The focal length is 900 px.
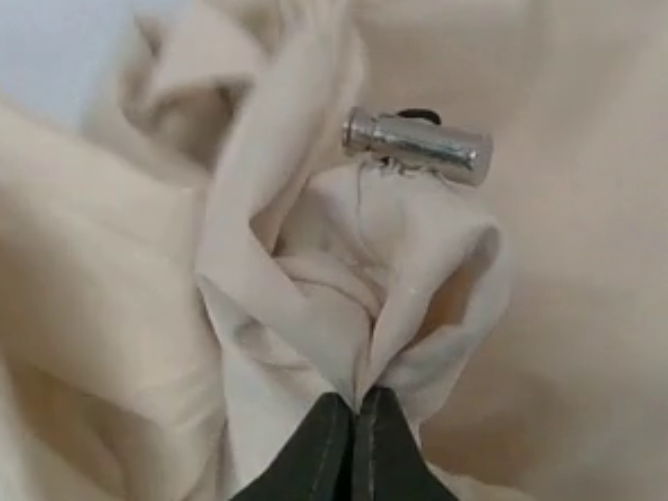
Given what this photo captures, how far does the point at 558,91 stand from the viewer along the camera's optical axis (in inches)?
12.87

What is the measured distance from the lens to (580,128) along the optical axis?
12.74 inches

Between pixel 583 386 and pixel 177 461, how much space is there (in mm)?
142

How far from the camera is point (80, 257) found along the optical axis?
29.9 cm

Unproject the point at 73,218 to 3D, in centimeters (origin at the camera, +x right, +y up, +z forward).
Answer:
(-8.5, 1.0, 29.9)

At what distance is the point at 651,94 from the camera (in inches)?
12.23

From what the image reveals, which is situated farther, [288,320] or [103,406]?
[103,406]

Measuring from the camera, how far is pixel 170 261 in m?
0.290

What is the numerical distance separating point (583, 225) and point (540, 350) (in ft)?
0.156

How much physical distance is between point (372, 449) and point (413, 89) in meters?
0.248

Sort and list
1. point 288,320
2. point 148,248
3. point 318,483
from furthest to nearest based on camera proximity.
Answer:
point 148,248 → point 288,320 → point 318,483

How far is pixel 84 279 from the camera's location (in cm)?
29.9

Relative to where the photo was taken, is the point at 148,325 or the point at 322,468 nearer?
the point at 322,468

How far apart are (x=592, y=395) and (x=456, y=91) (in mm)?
123

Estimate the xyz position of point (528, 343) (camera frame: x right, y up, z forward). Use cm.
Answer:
(7.1, -3.4, 32.3)

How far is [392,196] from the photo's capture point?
6.67 inches

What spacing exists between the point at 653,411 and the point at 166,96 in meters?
0.205

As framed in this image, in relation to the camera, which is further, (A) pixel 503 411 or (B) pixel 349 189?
(A) pixel 503 411

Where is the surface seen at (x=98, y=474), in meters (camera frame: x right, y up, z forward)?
(-0.079, -0.075, 0.302)

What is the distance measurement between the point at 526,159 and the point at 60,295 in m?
0.172

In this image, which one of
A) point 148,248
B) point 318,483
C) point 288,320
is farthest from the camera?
point 148,248

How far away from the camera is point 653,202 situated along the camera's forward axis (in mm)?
307

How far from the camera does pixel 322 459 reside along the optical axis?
0.361ft
